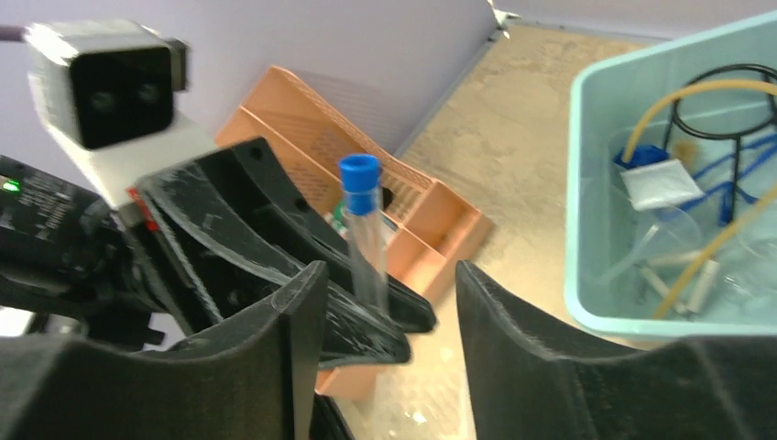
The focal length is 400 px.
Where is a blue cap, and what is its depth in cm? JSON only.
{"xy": [360, 165], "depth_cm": 13.2}
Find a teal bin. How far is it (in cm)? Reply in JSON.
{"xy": [627, 82], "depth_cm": 42.3}
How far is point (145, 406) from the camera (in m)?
0.046
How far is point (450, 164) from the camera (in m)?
0.688
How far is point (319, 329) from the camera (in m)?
0.129
